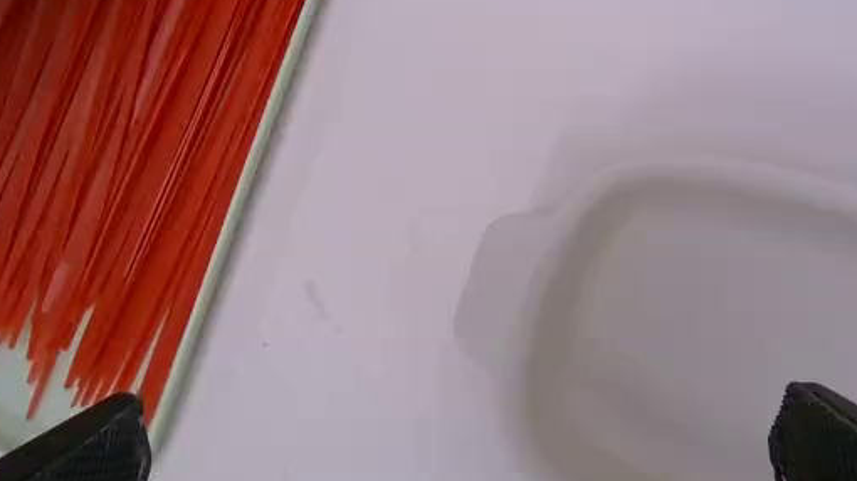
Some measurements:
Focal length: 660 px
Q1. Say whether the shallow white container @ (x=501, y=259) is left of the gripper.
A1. No

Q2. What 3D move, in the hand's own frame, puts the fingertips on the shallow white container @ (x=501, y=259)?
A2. Right by 14 millimeters, then down by 62 millimeters, then forward by 142 millimeters

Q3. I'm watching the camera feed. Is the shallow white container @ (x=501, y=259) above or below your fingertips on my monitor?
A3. Above

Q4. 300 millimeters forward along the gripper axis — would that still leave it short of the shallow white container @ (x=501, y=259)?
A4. No

